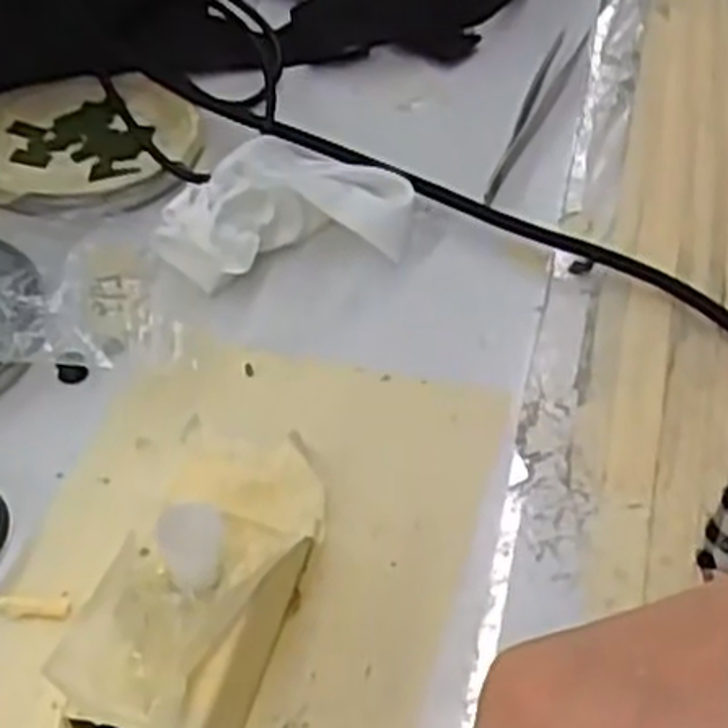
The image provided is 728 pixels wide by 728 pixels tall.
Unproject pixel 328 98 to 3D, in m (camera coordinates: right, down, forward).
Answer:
(-0.014, -0.105, 0.454)

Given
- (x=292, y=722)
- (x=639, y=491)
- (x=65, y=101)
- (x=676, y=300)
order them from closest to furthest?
(x=292, y=722), (x=639, y=491), (x=676, y=300), (x=65, y=101)

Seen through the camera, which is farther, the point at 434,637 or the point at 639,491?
the point at 639,491

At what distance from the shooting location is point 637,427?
32.6 centimetres

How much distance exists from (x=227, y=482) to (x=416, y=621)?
0.060 m

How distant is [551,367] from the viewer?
1.131ft

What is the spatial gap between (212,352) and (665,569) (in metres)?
0.149

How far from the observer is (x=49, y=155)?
1.364 feet

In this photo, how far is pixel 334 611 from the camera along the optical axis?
285 mm

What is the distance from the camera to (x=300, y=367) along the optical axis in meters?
0.347

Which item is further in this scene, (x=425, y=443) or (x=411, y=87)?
(x=411, y=87)

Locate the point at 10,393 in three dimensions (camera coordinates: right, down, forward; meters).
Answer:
(-0.101, 0.009, 0.330)

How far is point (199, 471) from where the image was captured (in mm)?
275

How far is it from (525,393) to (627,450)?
0.036 m

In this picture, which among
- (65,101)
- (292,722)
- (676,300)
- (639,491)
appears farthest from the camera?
(65,101)

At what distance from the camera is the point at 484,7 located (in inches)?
19.10

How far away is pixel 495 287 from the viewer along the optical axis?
14.66 inches

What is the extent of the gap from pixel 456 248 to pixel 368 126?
0.091 metres

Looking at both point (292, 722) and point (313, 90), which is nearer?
point (292, 722)

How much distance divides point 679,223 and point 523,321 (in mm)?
74

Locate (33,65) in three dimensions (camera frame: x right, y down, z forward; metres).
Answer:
(-0.120, -0.108, 0.425)

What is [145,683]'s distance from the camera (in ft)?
0.773

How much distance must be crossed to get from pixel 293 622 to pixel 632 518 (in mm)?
98
